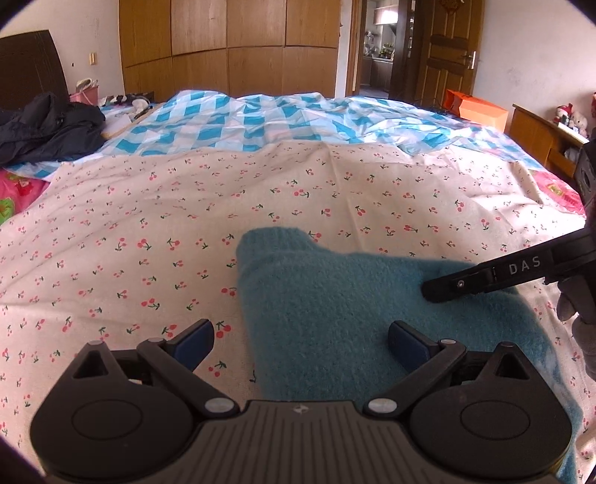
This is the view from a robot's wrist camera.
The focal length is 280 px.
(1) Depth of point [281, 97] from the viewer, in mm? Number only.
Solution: 899
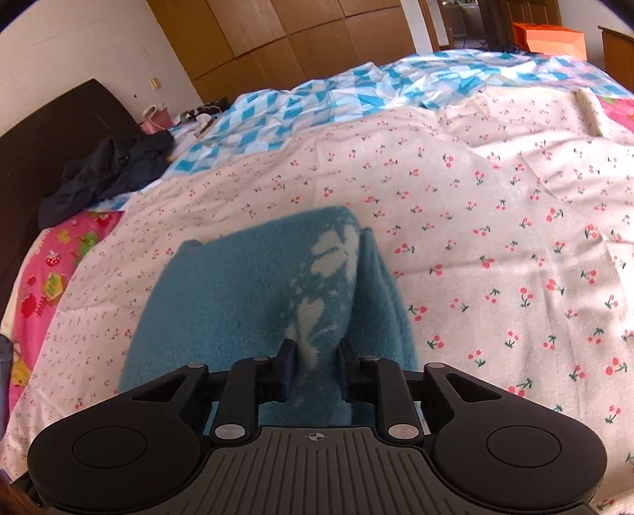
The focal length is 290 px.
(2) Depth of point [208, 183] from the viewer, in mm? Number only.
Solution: 557
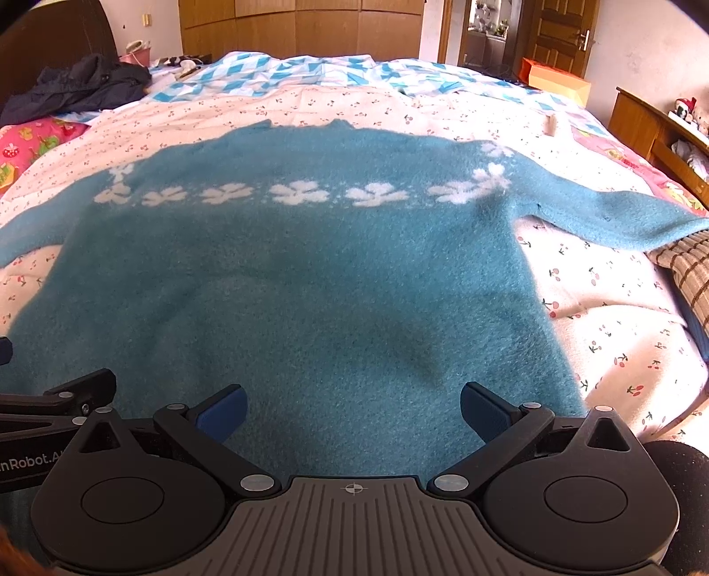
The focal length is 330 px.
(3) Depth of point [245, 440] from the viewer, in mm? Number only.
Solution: 148
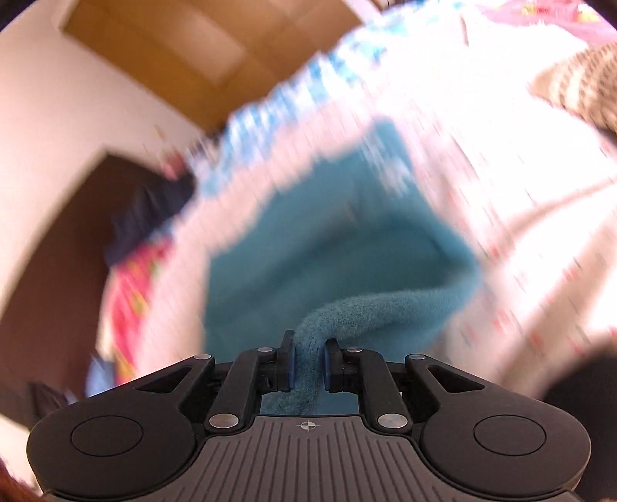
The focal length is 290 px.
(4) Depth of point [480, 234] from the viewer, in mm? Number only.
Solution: 229
